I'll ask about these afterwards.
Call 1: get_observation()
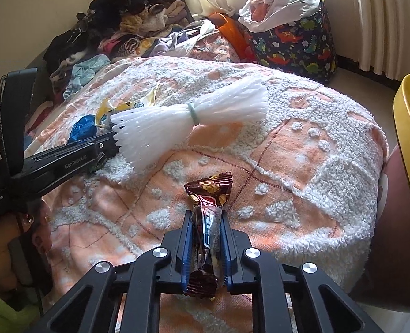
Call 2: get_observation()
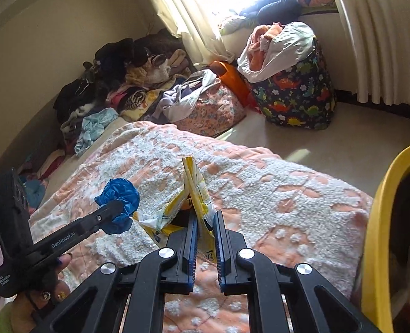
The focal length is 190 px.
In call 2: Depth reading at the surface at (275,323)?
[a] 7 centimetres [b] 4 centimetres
b
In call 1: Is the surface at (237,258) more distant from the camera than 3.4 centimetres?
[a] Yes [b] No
a
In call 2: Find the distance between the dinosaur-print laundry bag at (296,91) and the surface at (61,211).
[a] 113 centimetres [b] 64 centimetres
a
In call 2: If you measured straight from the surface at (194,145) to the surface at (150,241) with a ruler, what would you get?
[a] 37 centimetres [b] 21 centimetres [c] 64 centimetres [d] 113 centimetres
b
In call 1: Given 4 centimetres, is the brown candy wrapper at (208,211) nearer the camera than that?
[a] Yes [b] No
b
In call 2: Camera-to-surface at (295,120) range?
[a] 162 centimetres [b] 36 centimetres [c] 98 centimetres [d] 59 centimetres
c
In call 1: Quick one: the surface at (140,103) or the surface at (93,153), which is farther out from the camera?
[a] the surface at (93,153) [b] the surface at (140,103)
b
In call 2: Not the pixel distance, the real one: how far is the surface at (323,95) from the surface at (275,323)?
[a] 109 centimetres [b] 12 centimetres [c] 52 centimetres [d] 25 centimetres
a
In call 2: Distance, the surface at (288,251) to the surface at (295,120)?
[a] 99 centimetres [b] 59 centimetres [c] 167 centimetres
a
